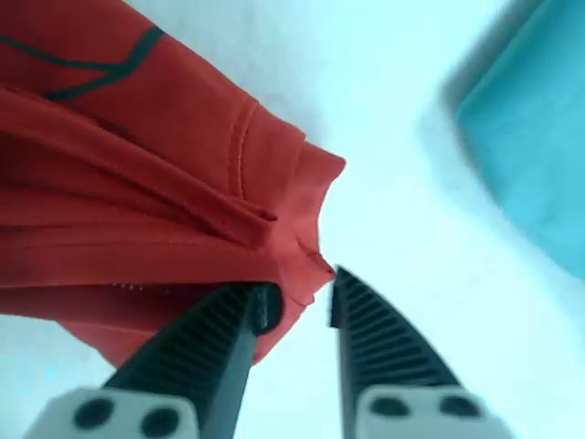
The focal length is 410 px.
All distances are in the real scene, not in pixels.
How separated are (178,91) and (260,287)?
64mm

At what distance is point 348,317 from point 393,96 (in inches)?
3.16

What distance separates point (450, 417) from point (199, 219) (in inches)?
3.52

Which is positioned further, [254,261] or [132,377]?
[254,261]

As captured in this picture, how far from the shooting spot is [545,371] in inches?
7.41

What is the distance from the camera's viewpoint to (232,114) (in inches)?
5.05

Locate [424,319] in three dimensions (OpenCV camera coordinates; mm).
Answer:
(52, 43, 176)

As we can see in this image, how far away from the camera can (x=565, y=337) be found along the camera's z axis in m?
0.182

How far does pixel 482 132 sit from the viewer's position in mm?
134

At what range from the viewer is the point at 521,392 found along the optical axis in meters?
0.192

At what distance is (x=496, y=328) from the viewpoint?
0.179m

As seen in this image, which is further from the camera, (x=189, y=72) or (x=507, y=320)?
(x=507, y=320)

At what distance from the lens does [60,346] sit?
6.87 inches

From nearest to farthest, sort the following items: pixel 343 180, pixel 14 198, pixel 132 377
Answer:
pixel 132 377
pixel 14 198
pixel 343 180

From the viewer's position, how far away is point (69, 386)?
0.597ft

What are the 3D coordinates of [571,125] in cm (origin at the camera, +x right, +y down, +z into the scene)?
(8.5, -3.0, 13.0)

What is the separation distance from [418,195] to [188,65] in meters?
0.092

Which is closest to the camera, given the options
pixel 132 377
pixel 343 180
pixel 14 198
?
pixel 132 377

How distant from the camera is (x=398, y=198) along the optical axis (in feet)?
0.513

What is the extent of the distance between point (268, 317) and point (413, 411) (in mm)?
62

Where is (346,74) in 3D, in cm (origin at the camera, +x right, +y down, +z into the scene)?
(1.5, -4.9, 14.0)

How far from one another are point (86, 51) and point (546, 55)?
0.138 meters

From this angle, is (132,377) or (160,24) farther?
(160,24)
